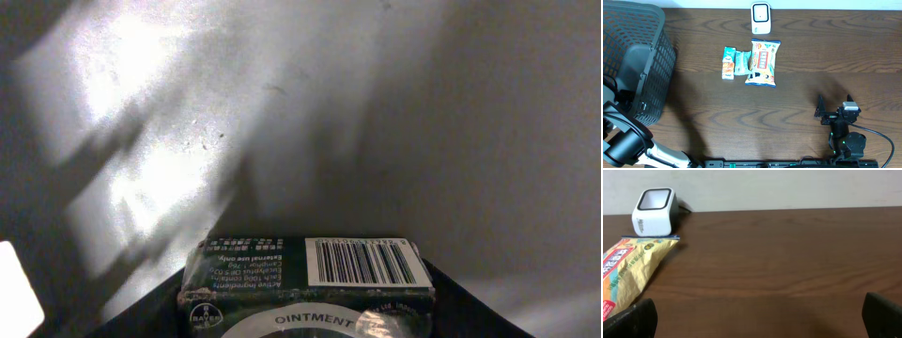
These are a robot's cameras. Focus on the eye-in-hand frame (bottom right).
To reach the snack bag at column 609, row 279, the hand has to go left.
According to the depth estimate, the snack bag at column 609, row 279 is 29.5 centimeters from the camera.
